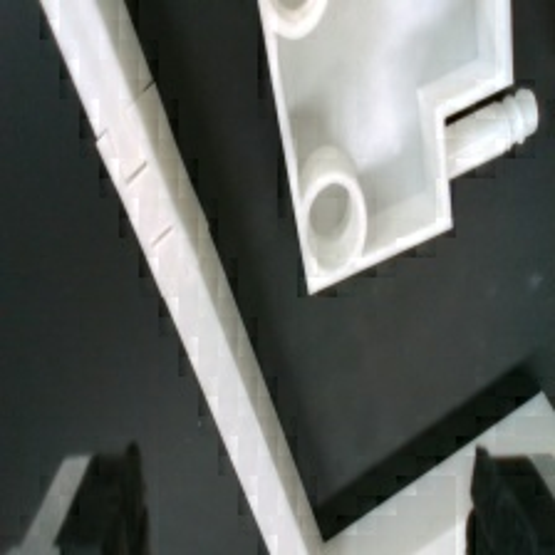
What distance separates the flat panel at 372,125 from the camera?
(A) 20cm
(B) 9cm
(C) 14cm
A
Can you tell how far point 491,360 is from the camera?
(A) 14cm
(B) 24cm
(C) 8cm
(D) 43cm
B
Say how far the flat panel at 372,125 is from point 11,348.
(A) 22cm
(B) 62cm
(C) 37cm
A
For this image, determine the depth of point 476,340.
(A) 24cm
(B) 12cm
A
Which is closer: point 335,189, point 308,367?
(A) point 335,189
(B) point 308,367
A
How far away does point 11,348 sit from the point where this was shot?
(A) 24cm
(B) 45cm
A
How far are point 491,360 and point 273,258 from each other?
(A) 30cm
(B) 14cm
B
